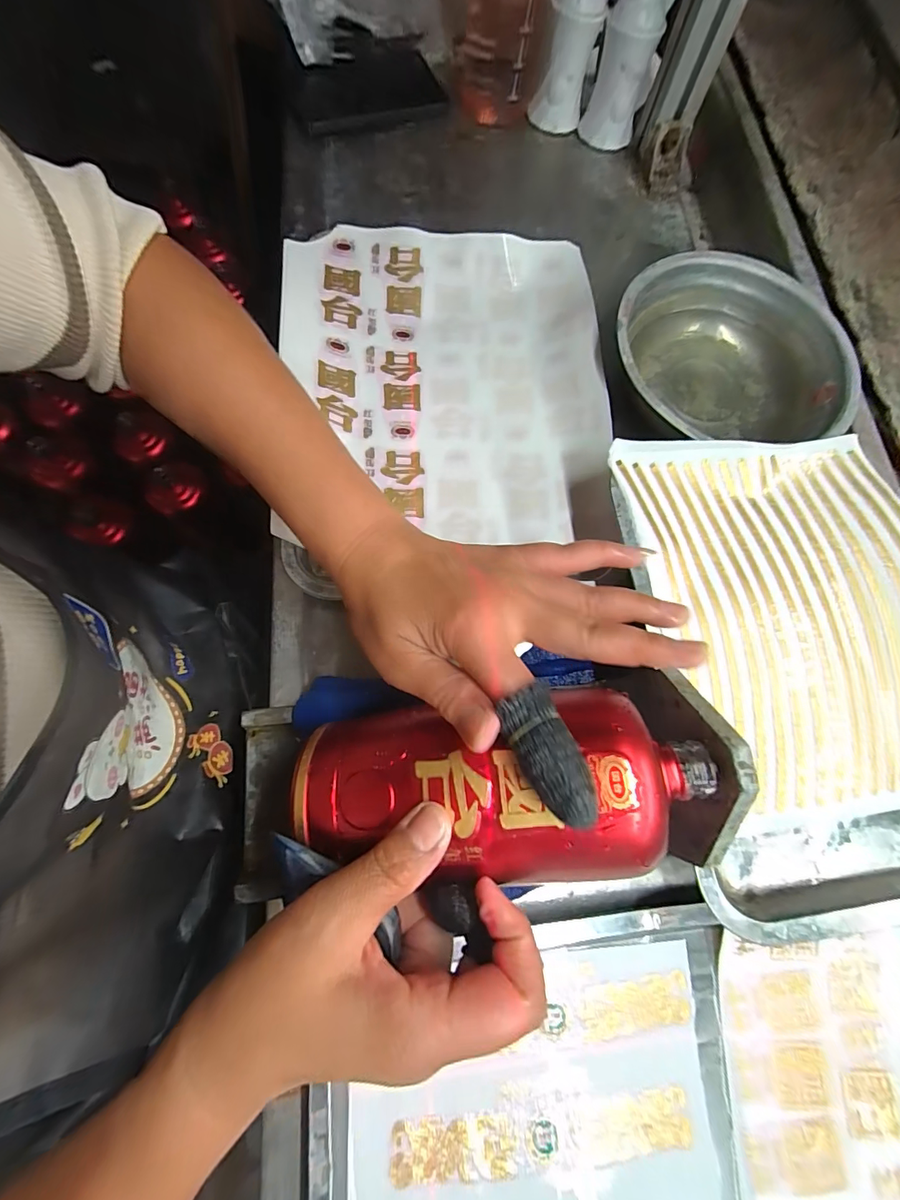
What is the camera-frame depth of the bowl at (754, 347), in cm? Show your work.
Edges: (619, 354), (855, 354)
Real size across the line of sight ≈ 20.3 cm
Apparent size = 855 − 619 = 236 px
Focal length ≈ 440 px
Depth = focal length × real size ÷ apparent size = 440 × 20.3 ÷ 236 = 37.8 cm
